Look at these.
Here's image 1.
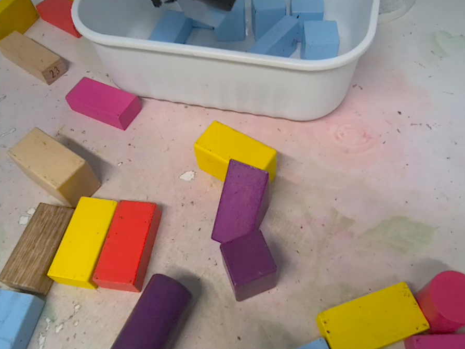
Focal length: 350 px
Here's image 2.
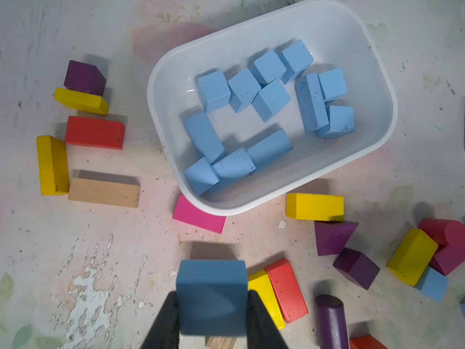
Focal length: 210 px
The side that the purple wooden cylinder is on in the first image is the left.
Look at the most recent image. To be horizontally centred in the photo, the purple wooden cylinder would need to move left.
